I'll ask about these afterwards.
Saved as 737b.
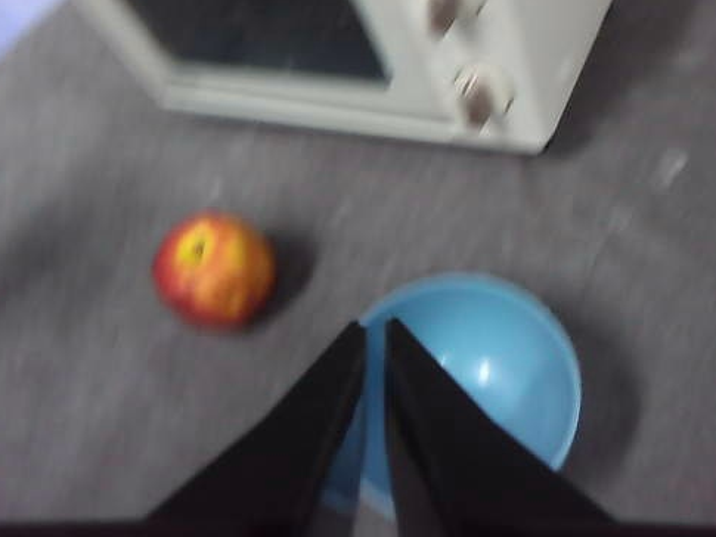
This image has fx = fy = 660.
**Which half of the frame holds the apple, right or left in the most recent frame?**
left

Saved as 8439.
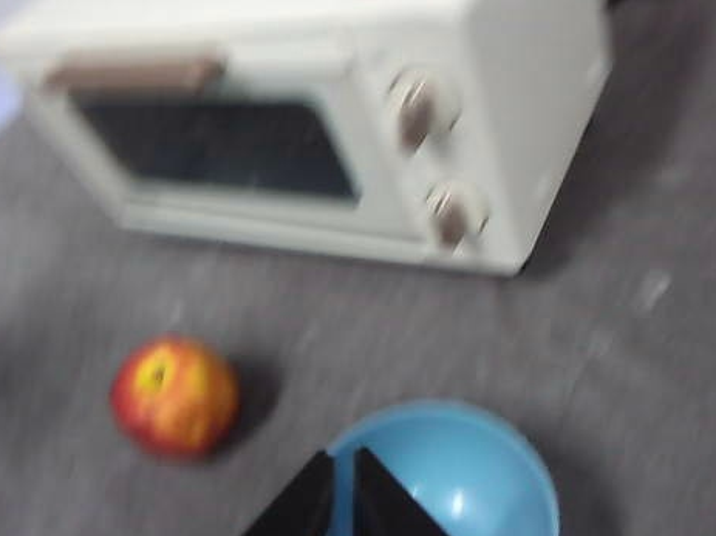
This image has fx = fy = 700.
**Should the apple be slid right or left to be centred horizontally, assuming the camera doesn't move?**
right

